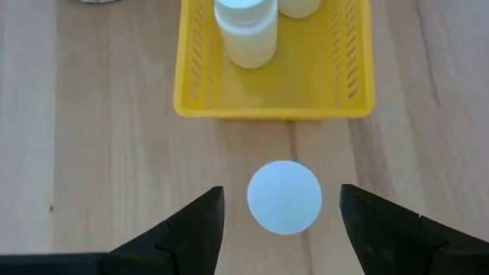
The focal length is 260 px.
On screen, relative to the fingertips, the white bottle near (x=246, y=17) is higher.
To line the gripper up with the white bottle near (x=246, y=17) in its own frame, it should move 1.6 cm left and 7.5 cm up.
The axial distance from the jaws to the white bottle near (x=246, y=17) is 7.1 cm.
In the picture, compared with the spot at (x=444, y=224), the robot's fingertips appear higher.
